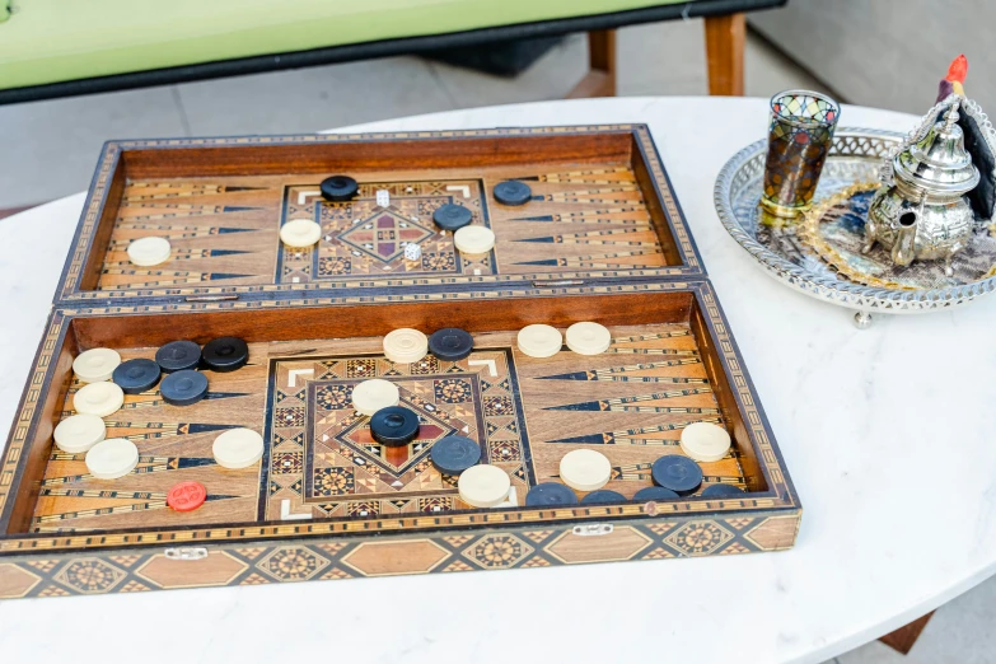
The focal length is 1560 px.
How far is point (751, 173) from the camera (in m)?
1.299
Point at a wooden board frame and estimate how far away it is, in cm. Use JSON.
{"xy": [365, 155], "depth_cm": 134.0}
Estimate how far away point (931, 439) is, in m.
1.098
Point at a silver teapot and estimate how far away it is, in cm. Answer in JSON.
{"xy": [926, 199], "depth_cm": 115.5}
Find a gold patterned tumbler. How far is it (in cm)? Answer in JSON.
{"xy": [796, 149], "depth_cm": 122.9}
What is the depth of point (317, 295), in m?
1.151
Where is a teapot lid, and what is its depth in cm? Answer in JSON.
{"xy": [939, 159], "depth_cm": 113.8}
